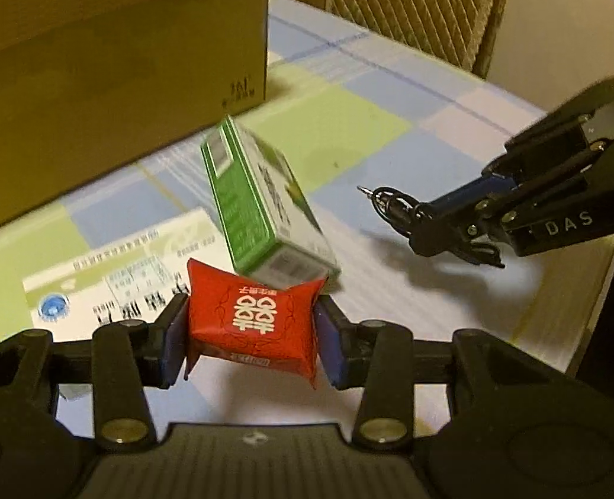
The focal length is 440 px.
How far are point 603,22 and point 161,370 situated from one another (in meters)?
0.970

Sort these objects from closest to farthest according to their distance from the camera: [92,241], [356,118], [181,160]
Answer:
1. [92,241]
2. [181,160]
3. [356,118]

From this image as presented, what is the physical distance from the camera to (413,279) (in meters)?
0.274

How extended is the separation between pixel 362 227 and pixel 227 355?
18.2 cm

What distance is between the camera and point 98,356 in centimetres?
8.4

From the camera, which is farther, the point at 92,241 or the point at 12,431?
the point at 92,241

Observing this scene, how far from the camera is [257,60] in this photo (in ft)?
1.163

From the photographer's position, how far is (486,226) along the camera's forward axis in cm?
19.9

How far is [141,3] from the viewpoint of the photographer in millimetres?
241

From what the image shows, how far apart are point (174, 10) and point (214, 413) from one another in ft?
0.847

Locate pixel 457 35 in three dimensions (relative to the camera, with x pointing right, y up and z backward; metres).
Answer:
(0.338, 0.447, -0.832)

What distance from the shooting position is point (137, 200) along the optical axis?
30.1 centimetres

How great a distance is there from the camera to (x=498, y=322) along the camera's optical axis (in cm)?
25.5

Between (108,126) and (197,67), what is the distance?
8.4cm

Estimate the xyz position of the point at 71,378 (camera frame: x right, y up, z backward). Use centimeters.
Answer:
(-5.5, -3.3, -9.2)

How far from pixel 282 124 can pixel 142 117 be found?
12.6 cm

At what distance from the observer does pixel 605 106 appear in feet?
0.597

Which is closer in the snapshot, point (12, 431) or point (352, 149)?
point (12, 431)

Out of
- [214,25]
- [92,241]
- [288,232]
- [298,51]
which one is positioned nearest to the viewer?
[288,232]

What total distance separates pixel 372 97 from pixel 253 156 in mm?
213

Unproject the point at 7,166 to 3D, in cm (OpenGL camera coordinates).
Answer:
(-20.0, 5.1, -24.2)

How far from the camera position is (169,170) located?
0.325 meters
